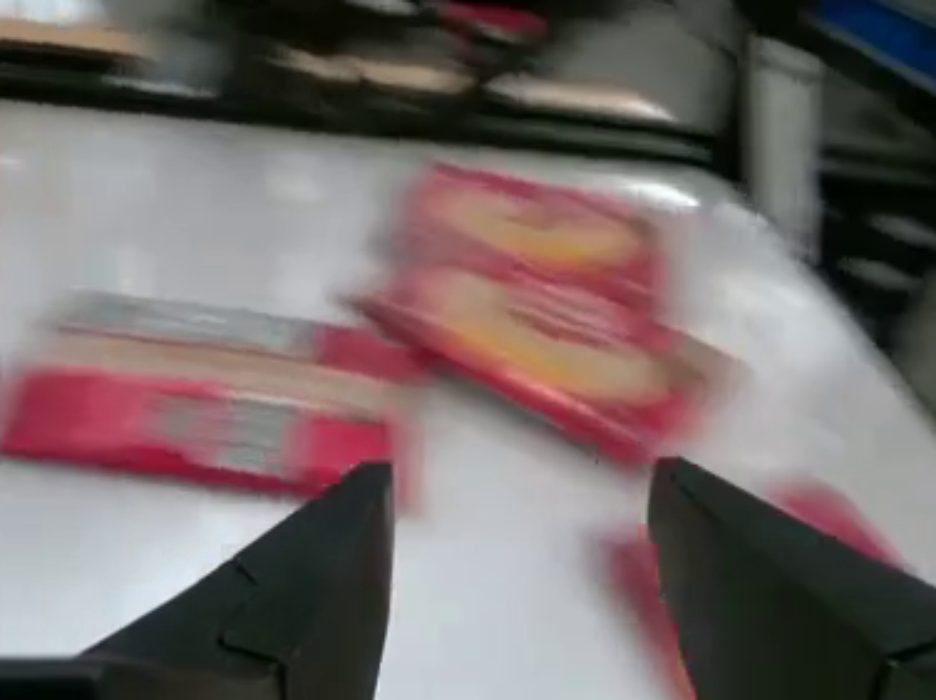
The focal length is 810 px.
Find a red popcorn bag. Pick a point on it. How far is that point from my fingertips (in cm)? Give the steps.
Where the fingertips would meet: at (520, 503), depth ≈ 11.0 cm
Red popcorn bag: at (222, 395), depth ≈ 31.6 cm
Ahead = object depth - fingertip depth = 31.6 - 11.0 = 20.6 cm
Right of the fingertips ≈ -9.8 cm
Down from the fingertips ≈ -0.6 cm
Total distance = √(ahead² + right² + down²) = √(20.6² + (-9.8)² + (-0.6)²) = 22.8 cm
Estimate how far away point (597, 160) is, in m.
0.60
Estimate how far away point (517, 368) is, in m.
0.36
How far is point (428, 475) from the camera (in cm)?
32.2
